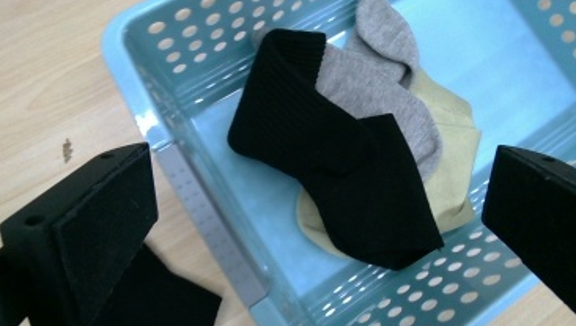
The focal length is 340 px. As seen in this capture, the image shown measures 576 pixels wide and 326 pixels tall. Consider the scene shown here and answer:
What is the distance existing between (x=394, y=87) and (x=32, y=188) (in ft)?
0.797

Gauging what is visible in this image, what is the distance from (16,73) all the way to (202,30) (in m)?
0.141

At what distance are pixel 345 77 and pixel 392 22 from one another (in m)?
0.059

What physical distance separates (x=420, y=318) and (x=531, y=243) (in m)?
0.117

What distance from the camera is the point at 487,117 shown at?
0.255 meters

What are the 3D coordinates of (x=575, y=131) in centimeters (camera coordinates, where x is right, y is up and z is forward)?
(22.5, 2.5, 25.9)

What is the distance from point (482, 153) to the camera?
25.0cm

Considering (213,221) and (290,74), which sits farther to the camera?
(290,74)

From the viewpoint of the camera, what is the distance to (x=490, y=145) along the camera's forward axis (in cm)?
25.2

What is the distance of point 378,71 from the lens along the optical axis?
212 millimetres

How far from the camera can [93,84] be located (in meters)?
0.238

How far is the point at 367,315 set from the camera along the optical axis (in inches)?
8.24

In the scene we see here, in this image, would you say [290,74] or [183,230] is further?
[183,230]

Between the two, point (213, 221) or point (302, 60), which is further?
point (302, 60)

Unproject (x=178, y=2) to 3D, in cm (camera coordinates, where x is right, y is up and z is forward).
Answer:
(-5.4, 7.9, 16.8)

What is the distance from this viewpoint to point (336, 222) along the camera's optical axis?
0.638ft

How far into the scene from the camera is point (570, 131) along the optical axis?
0.259 meters

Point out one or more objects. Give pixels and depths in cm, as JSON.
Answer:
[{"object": "black sock", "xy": [339, 156], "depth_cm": 18.9}, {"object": "table", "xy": [25, 62], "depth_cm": 23.6}]
